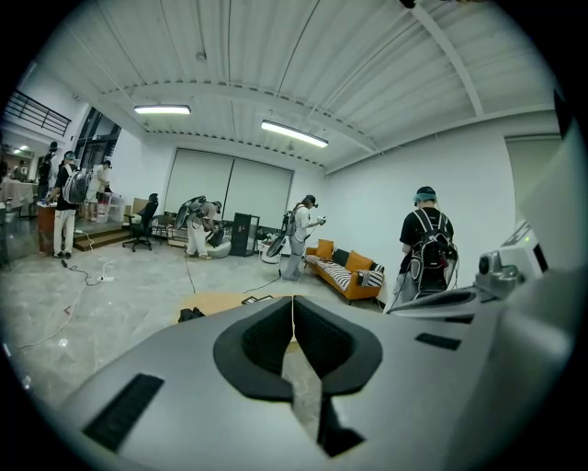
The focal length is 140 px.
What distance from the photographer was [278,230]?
157.97 inches

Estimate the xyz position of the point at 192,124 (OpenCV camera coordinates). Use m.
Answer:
(-2.235, -2.422, 2.218)

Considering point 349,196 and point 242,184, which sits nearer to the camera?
point 349,196

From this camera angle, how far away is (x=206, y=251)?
97.20 inches

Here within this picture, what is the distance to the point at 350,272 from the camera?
2222mm

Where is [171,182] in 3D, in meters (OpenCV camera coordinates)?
(-3.205, -1.328, 2.860)

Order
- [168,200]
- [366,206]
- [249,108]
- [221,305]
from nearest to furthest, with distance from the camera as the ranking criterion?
1. [221,305]
2. [249,108]
3. [366,206]
4. [168,200]

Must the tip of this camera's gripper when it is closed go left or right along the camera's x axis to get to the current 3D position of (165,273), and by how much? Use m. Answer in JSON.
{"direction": "left", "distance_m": 1.819}

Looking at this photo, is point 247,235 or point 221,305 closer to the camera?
point 221,305

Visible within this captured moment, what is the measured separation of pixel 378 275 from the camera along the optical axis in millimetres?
1817

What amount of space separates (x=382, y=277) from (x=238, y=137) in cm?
417.1

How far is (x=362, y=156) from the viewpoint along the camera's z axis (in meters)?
2.448

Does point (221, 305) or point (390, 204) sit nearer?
point (221, 305)

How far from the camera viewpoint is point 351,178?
9.730 ft

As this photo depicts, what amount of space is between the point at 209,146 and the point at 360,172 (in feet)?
12.339

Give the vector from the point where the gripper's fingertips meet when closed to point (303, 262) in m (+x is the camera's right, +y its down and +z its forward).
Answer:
(0.295, 0.753, 3.545)

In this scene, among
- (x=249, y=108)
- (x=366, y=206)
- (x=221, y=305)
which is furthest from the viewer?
(x=366, y=206)

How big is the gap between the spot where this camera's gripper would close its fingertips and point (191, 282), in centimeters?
209.5

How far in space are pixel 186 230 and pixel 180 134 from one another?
2532 millimetres

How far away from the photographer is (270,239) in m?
3.738

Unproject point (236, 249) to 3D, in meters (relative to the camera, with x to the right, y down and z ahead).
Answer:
(-1.329, 0.408, 3.154)

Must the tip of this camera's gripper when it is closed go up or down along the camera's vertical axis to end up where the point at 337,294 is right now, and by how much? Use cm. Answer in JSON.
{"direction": "down", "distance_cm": 96.7}

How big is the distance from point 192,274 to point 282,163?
11.041 feet

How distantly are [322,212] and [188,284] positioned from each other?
11.714ft

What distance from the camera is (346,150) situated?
2.684 meters

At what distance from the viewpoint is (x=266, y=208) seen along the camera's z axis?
150.61 inches

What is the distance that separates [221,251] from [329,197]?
3058 millimetres
